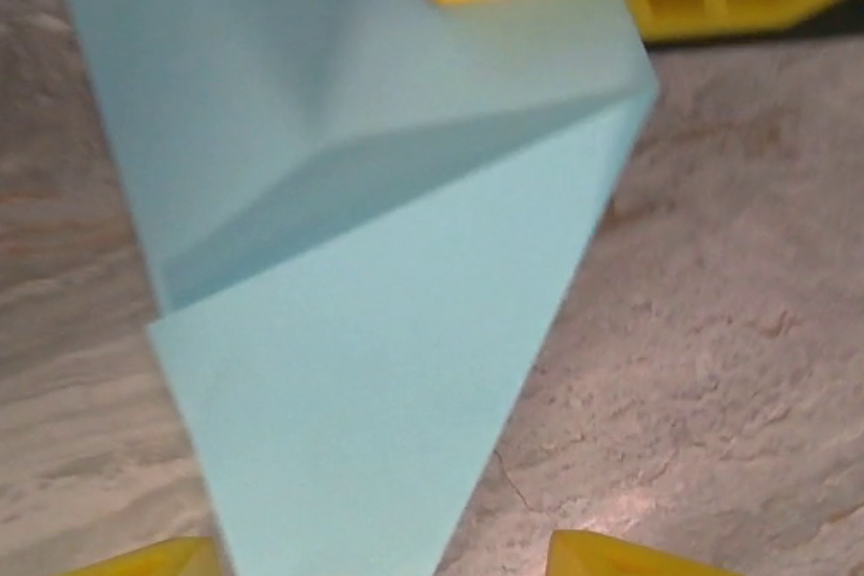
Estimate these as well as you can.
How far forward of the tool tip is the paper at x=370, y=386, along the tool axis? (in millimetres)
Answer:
36
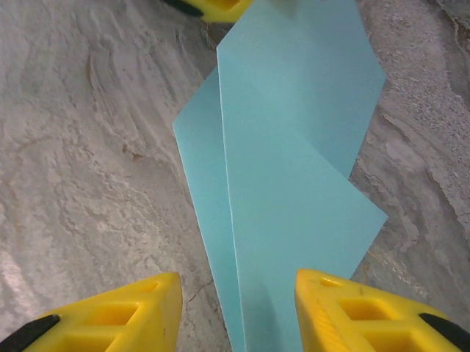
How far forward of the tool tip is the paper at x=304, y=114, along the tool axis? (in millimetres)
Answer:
90
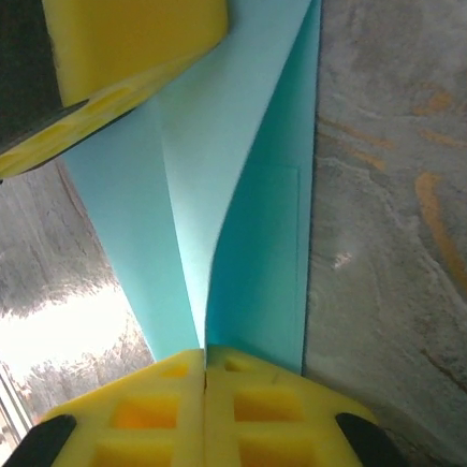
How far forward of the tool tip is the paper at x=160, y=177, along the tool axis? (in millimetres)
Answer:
39
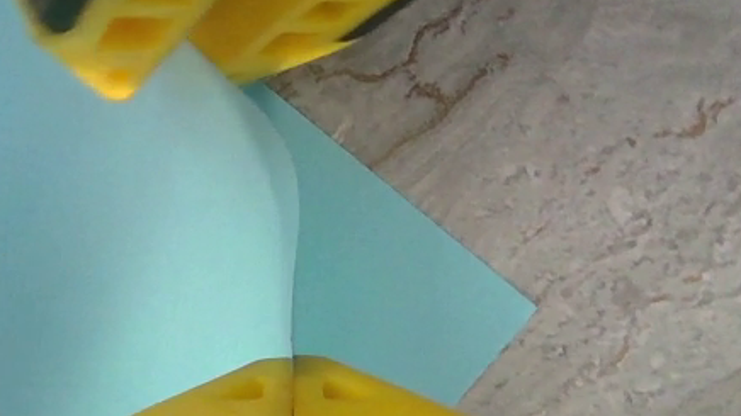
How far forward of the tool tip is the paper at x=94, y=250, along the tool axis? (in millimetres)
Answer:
62
